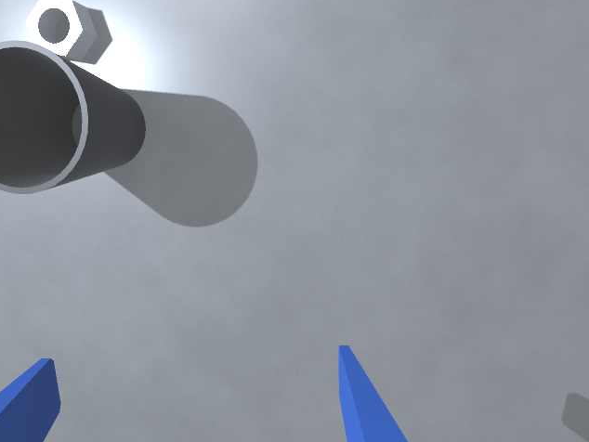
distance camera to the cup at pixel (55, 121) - 32.1 cm
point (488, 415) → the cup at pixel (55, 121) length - 31.0 cm
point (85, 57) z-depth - 33.3 cm
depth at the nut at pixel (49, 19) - 32.5 cm
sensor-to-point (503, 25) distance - 29.4 cm
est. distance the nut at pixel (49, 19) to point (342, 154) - 19.4 cm
